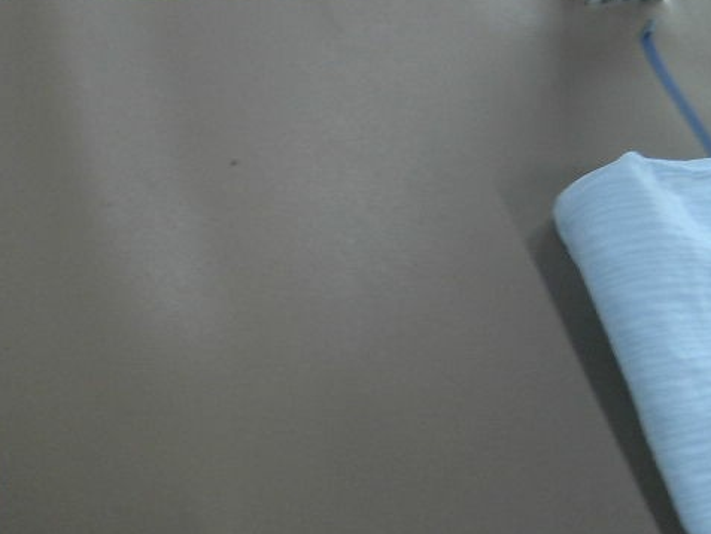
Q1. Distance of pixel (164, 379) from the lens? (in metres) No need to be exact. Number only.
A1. 0.26

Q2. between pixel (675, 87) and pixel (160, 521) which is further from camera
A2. pixel (675, 87)

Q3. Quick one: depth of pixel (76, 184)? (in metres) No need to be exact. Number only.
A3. 0.29

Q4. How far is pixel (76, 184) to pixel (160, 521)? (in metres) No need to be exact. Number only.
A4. 0.14

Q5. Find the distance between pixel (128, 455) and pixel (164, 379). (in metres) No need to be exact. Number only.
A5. 0.03

